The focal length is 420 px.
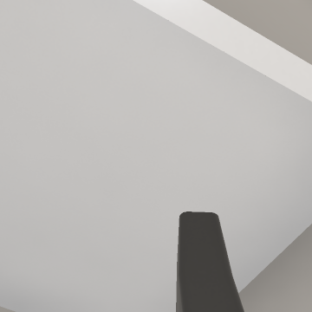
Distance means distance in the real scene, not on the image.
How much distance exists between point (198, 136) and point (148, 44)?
3.8 cm

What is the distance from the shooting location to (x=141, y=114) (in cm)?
15.0

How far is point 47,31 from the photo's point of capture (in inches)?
5.34

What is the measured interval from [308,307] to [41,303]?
13.6 cm

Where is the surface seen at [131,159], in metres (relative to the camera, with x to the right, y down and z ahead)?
(-0.009, 0.001, 0.162)

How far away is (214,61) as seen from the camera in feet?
0.444

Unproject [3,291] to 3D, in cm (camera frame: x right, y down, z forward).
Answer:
(-7.8, 6.9, 21.8)

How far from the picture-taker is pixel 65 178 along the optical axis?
0.170 meters

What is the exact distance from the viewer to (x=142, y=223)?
0.180 metres

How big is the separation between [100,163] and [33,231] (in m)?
0.052

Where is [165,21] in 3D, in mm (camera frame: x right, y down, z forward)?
(3, -41, 130)

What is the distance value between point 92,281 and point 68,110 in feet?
0.311

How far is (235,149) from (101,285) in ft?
0.335

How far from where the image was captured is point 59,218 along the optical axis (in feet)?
0.602

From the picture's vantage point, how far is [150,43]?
13.4 centimetres

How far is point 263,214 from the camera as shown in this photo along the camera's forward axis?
171mm

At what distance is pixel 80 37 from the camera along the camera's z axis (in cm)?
13.6
